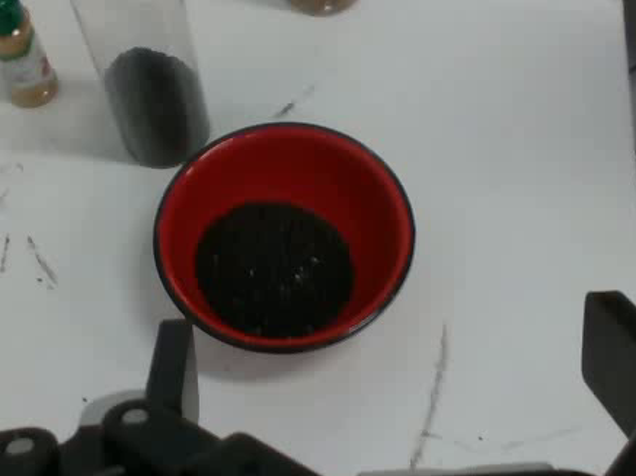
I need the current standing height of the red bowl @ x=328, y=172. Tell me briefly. As it sits, the red bowl @ x=328, y=172 is 60 mm tall.
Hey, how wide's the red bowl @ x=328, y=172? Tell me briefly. In reality, the red bowl @ x=328, y=172 is 151 mm wide.
